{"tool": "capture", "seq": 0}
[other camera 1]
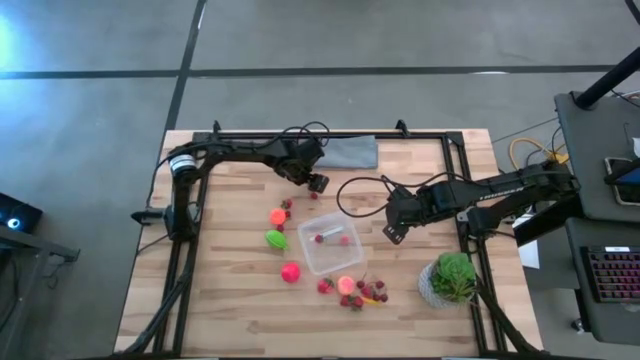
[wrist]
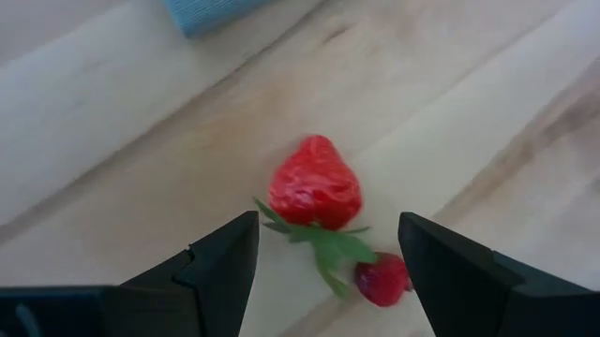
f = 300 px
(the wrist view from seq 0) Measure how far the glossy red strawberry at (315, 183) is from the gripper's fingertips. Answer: 2.0 cm.
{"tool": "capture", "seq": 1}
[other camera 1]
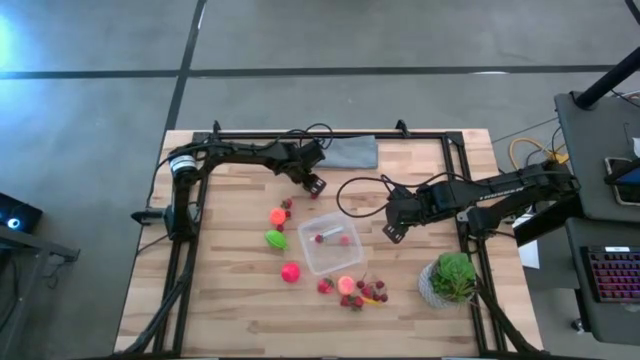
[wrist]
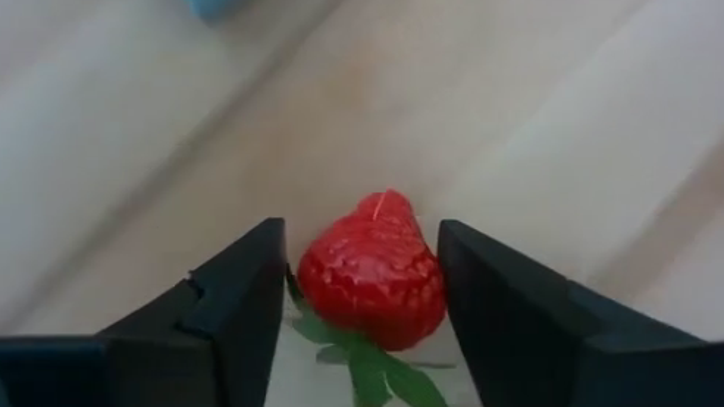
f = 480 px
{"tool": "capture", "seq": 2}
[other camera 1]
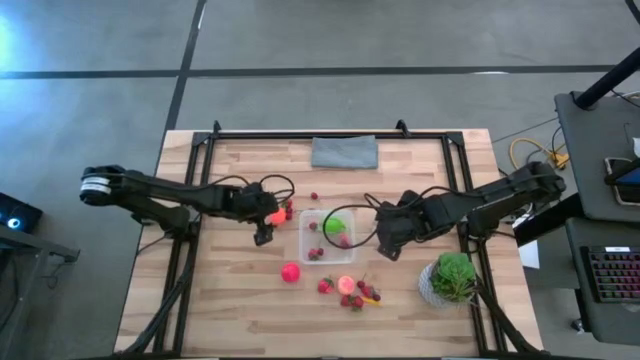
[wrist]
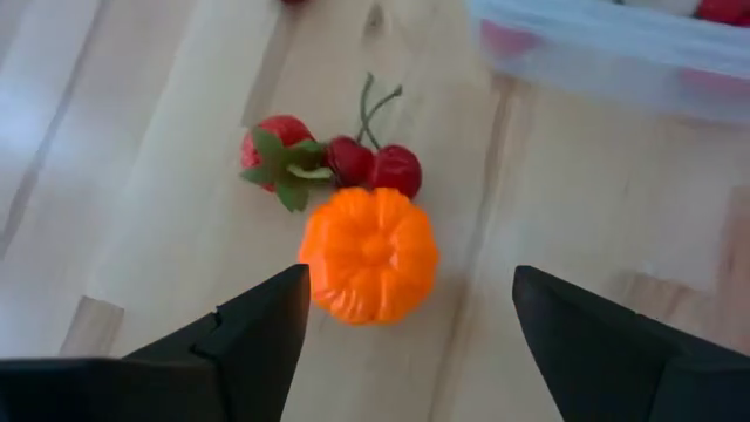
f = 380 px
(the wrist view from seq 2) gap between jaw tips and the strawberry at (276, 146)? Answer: 7.4 cm.
